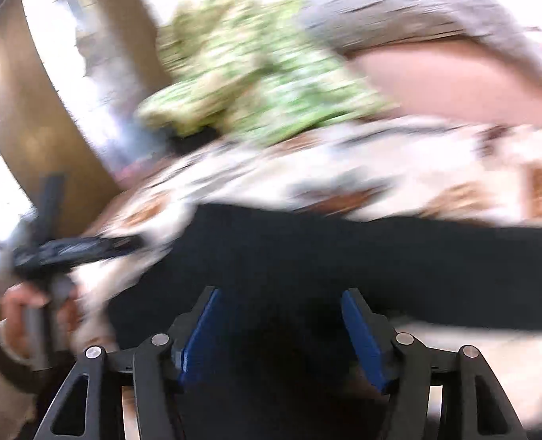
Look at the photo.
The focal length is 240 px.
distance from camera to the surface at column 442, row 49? It's roughly 28.0 cm from the lens.
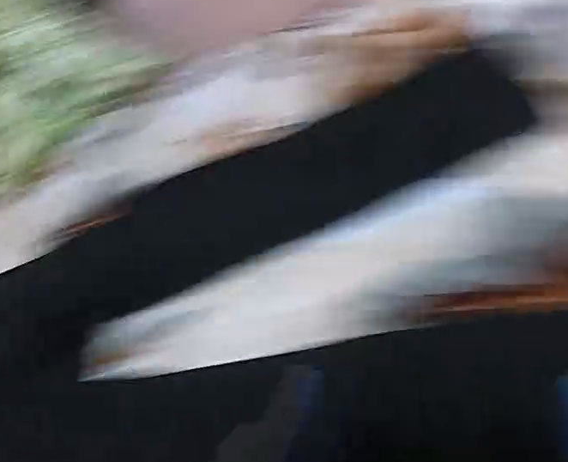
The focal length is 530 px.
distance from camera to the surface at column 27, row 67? It's roughly 60.1 cm from the lens.
